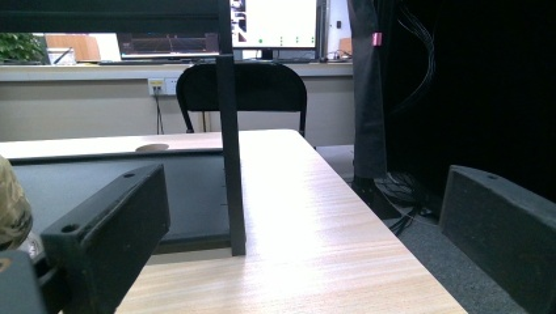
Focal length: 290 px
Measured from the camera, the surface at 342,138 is 1.65 m away.
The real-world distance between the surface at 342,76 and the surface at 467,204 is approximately 1.55 m.
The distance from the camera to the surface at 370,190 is 1.38 m.
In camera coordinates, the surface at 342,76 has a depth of 1.54 m.
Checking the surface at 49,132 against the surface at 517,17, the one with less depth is the surface at 517,17.
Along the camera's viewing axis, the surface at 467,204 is 0.08 m out.
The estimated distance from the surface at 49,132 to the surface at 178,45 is 0.84 m.
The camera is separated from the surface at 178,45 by 1.73 m.
